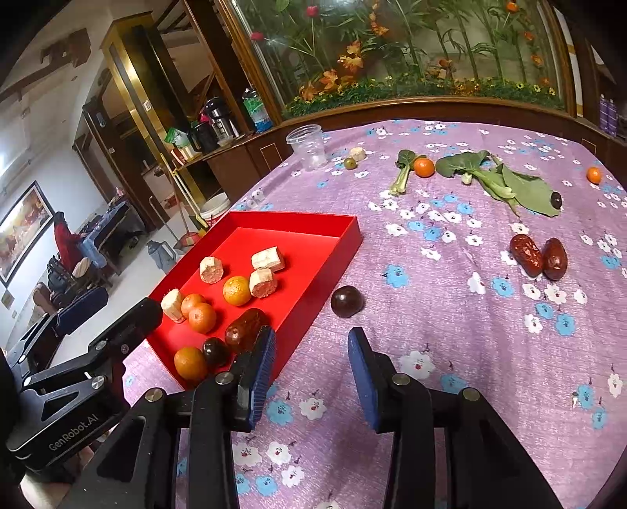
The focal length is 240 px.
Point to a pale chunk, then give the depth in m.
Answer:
(357, 153), 0.426 m

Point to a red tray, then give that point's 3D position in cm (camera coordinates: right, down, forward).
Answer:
(345, 239), at (3.6, -3.1, 23.7)

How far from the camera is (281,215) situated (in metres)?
0.312

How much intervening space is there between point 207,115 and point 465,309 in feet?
6.762

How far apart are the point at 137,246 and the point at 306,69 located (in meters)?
3.461

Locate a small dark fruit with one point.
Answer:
[555,200]

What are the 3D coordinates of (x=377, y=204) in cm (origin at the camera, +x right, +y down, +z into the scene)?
(9.1, -8.8, 30.8)

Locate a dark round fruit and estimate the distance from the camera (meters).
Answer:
(347, 300), 0.198 meters

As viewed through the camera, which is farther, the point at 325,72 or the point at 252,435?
the point at 325,72

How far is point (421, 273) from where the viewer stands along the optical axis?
0.684 ft

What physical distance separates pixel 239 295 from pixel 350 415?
0.162m

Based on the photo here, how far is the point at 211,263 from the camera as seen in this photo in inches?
11.50

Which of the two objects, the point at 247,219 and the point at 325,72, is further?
the point at 325,72

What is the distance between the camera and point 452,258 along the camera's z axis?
0.202 m

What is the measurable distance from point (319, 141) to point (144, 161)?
4.782m

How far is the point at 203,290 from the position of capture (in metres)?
0.306

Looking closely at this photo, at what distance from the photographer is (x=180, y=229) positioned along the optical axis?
2563 mm

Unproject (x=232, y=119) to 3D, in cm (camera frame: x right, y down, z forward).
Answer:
(-57.1, -110.8, 145.2)

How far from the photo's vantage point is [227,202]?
5.904ft

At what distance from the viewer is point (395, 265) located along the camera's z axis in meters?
0.227
